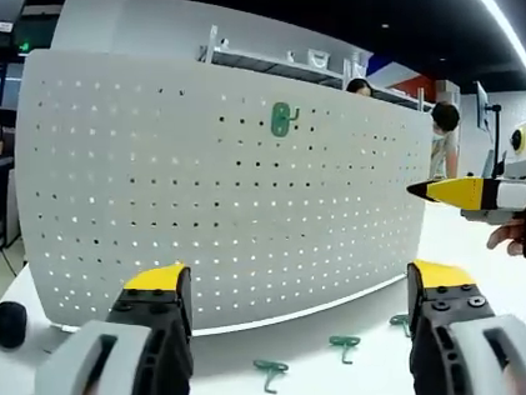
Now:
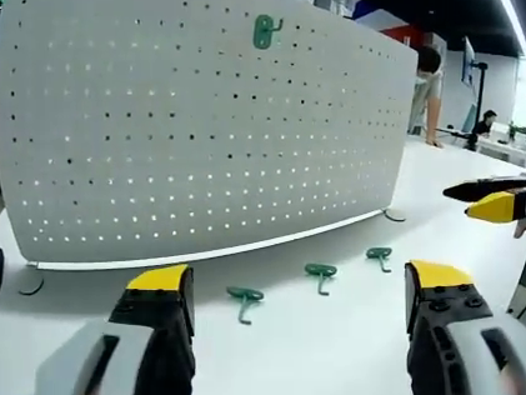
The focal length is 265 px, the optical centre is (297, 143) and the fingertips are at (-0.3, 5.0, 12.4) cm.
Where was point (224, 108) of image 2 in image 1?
[245, 194]
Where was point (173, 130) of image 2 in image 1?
[196, 218]
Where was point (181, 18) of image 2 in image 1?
[200, 109]
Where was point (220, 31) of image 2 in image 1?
[239, 122]
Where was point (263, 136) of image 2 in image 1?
[285, 220]
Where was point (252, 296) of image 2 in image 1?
[277, 367]
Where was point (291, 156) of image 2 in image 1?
[313, 236]
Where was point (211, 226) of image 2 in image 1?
[237, 303]
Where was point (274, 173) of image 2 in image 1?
[296, 253]
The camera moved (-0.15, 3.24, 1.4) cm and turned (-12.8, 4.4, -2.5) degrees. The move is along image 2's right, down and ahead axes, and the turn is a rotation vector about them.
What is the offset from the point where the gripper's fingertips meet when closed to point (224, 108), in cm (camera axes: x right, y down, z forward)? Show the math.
Same point in image 1: (245, 194)
Lens distortion: too large to triangulate
Depth by eye ≈ 31.2 cm
Right of the camera ≈ -8.9 cm
Down from the camera ≈ -4.3 cm
From the fingertips = (right, down, depth) − fingertips = (-8.9, -4.3, 31.2) − (-0.3, 5.0, 12.4) = (-8.6, -9.3, 18.8) cm
Is that point where the fingertips would close? no
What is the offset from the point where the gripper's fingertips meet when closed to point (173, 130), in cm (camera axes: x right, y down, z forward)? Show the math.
Same point in image 1: (196, 218)
Lens distortion: too large to triangulate
Depth by eye ≈ 28.2 cm
Right of the camera ≈ -14.4 cm
Down from the camera ≈ -1.5 cm
From the fingertips = (right, down, depth) − fingertips = (-14.4, -1.5, 28.2) − (-0.3, 5.0, 12.4) = (-14.1, -6.5, 15.8) cm
Is that point where the fingertips would close? no
